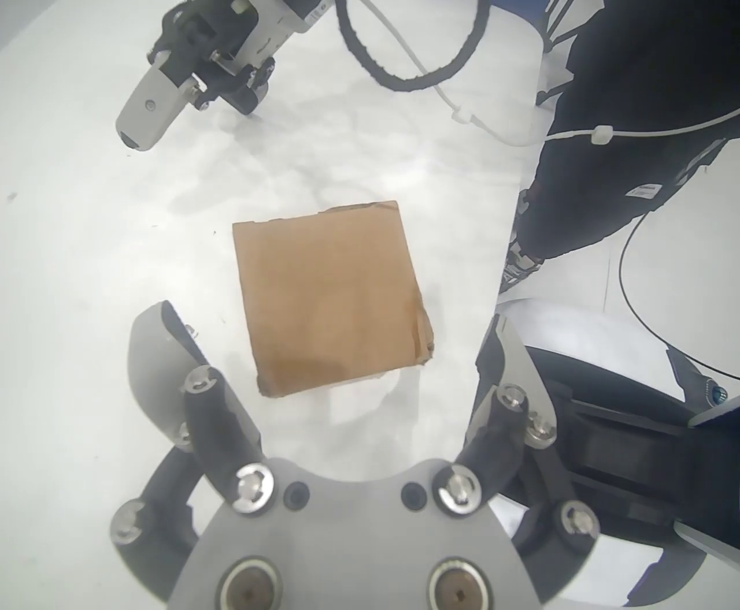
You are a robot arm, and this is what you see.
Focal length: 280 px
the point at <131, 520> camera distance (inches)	2.4
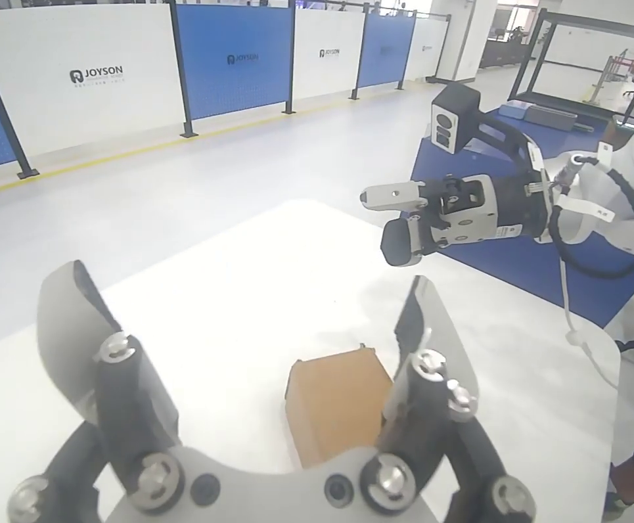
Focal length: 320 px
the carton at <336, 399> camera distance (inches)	10.1
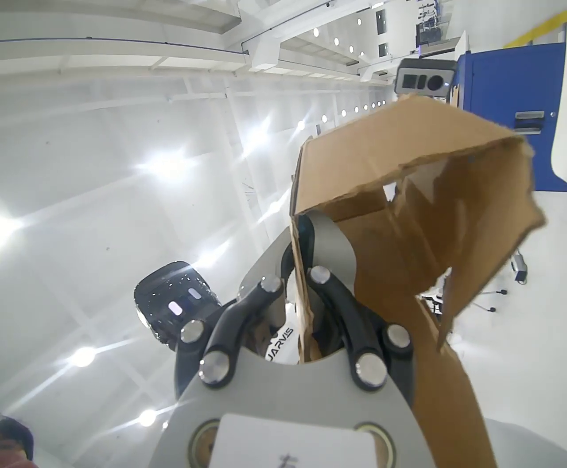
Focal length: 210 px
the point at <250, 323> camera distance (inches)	3.0
